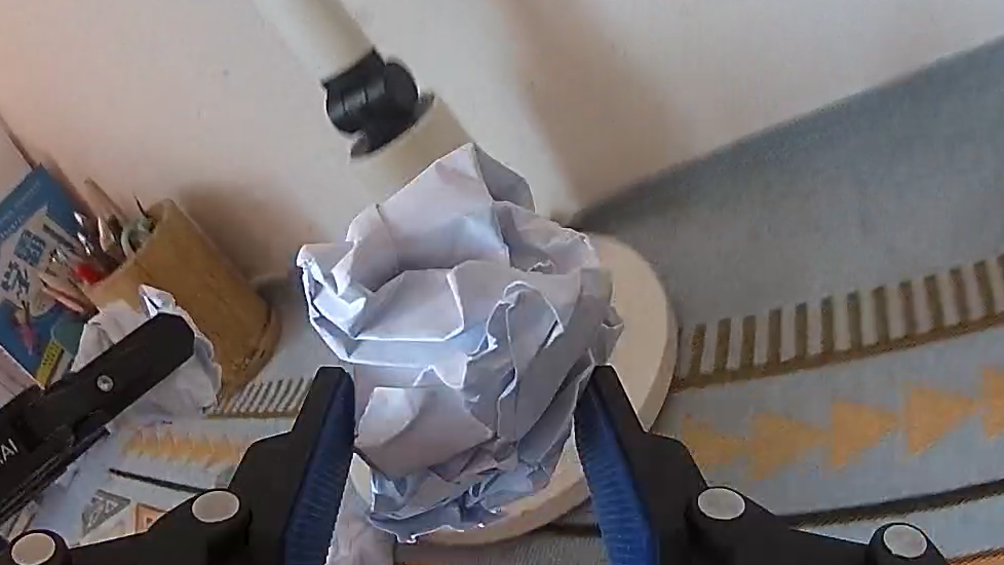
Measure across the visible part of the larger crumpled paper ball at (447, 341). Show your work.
Real size ≈ 4.8 cm
Edges: (350, 372), (611, 291)
Size in pixels = √((611 - 350)² + (372 - 291)²) = 273 px
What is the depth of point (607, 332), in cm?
11.2
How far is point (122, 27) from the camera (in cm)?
36.5
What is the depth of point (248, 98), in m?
0.367
